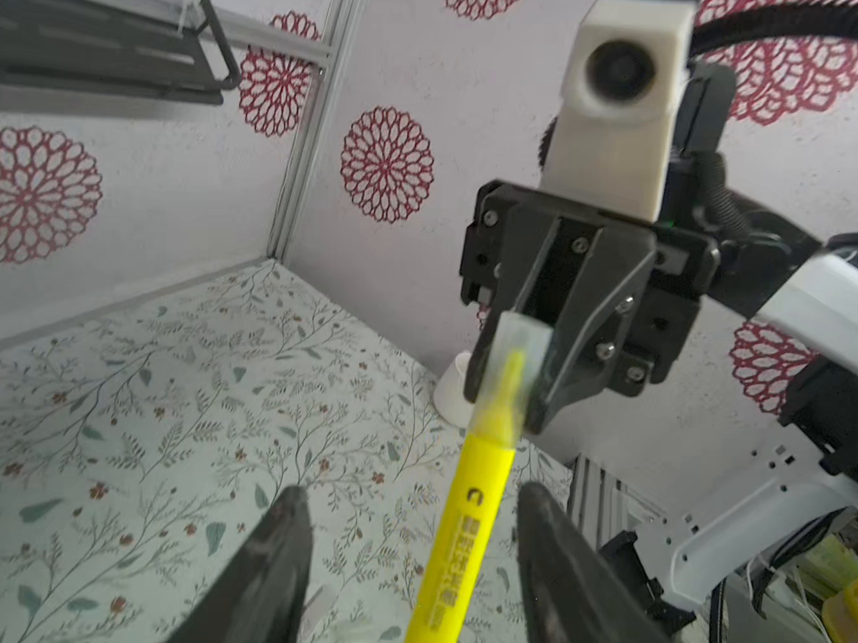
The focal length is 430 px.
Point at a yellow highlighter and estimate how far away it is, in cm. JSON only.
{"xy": [521, 338], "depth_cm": 12.8}
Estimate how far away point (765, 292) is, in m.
0.260
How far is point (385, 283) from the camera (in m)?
0.906
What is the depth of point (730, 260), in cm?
24.0
